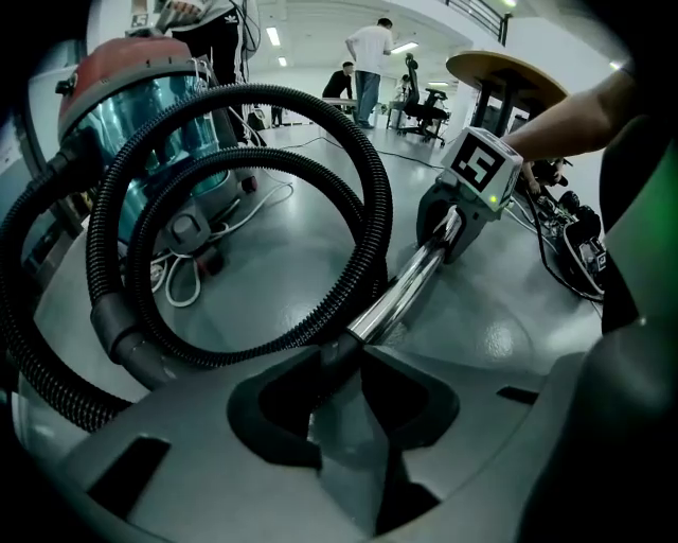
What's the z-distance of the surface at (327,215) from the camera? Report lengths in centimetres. 40.1 centimetres
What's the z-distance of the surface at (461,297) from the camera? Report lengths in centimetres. 26.6 centimetres
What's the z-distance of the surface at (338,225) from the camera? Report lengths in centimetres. 37.8 centimetres
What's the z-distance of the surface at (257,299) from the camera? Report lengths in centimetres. 24.6 centimetres
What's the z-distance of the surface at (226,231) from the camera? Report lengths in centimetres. 31.1 centimetres
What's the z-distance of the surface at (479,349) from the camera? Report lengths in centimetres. 20.2 centimetres
